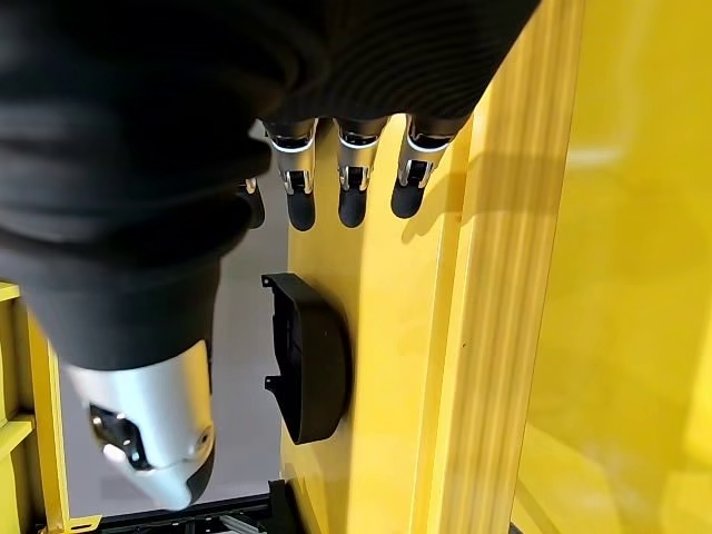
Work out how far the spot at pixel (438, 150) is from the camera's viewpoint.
Approximately 0.126 m.

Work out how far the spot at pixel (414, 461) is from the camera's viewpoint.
Approximately 0.197 m.

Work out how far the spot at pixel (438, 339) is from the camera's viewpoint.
Approximately 0.181 m.

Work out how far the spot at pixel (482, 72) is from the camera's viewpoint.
Approximately 0.081 m.

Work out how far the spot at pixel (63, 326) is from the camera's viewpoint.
Approximately 0.056 m.

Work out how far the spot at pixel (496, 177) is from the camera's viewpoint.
Approximately 0.155 m.

